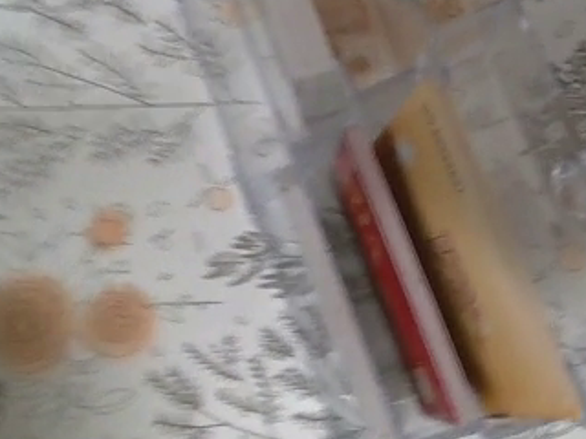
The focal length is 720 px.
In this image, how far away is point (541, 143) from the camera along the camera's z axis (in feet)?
0.84

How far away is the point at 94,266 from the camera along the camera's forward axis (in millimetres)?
296

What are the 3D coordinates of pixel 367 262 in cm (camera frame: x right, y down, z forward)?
(2.7, 1.6, 26.3)

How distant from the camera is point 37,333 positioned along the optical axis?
11.78 inches

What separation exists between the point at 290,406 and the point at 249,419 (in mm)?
17

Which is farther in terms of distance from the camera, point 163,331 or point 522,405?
point 163,331

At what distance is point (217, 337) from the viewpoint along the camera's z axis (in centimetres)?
28.0

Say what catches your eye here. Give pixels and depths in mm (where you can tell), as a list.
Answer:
- orange card [475,275]: 178 mm
- red card [394,293]

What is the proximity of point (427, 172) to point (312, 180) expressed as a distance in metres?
0.09

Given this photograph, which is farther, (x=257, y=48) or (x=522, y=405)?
(x=257, y=48)

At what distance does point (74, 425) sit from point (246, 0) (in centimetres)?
18.6

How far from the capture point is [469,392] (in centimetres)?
18.3

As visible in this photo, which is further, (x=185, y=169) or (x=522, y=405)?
(x=185, y=169)

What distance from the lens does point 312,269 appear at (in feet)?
0.90

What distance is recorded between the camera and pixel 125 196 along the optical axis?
0.29 m

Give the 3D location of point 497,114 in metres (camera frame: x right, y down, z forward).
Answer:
(0.075, -0.039, 0.262)

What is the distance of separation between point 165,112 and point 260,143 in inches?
1.71

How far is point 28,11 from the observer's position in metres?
0.32
